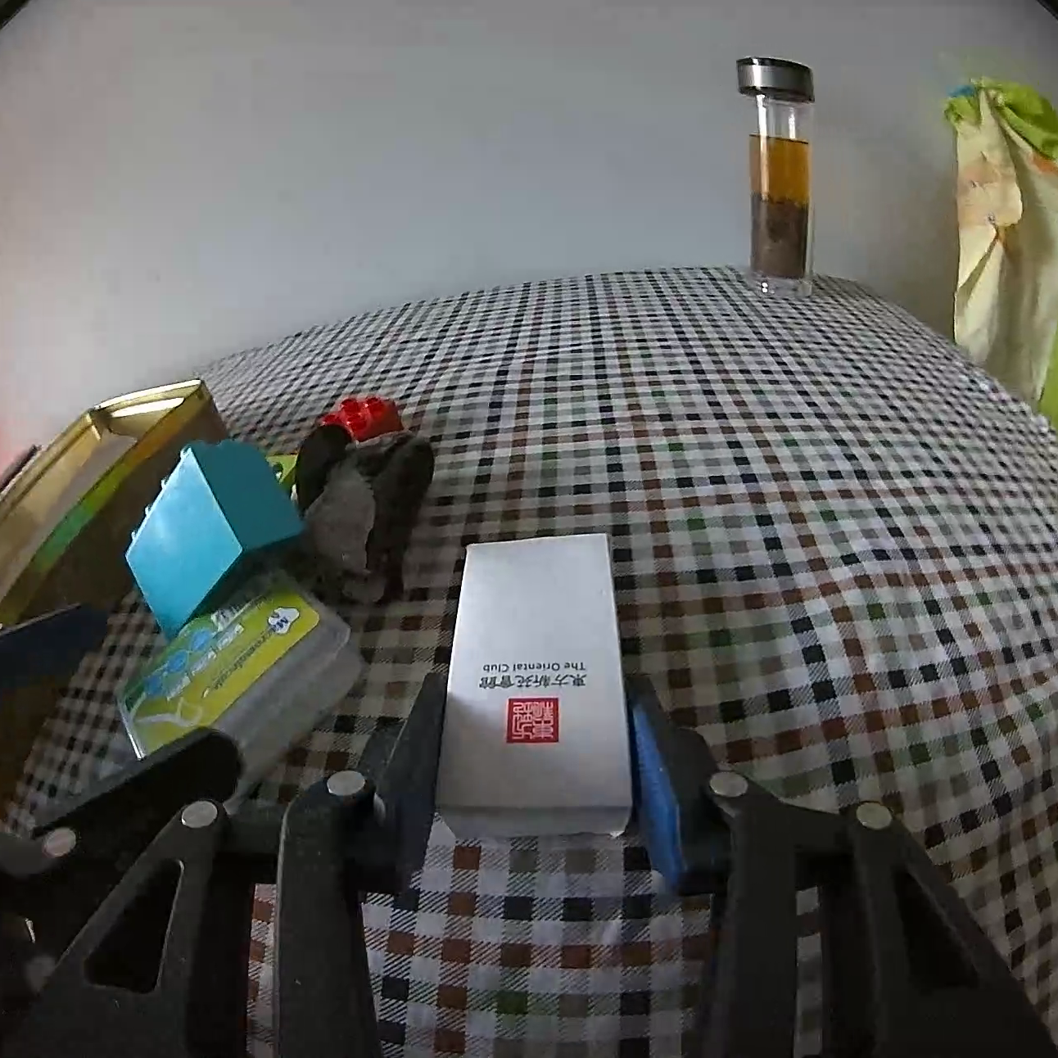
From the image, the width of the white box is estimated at 0.04 m.
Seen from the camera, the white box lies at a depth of 0.10 m.
